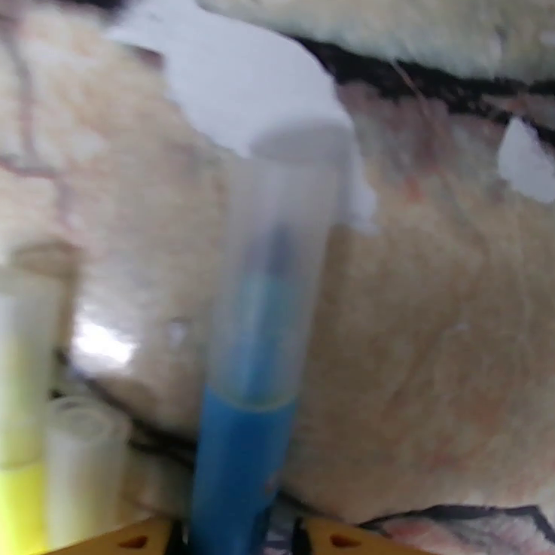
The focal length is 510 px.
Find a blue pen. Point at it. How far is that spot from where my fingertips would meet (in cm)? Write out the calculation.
Where the fingertips would meet: pixel (252, 500), depth ≈ 9.0 cm
Blue pen: pixel (284, 192), depth ≈ 7.2 cm
Ahead = object depth − fingertip depth = 7.2 − 9.0 = -1.8 cm
Right of the fingertips ≈ 0.4 cm
Down from the fingertips ≈ -5.7 cm
Total distance = √(ahead² + right² + down²) = √((-1.8)² + 0.4² + (-5.7)²) = 6.0 cm
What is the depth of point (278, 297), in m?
0.072
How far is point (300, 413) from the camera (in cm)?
8.7
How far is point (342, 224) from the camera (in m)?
0.079
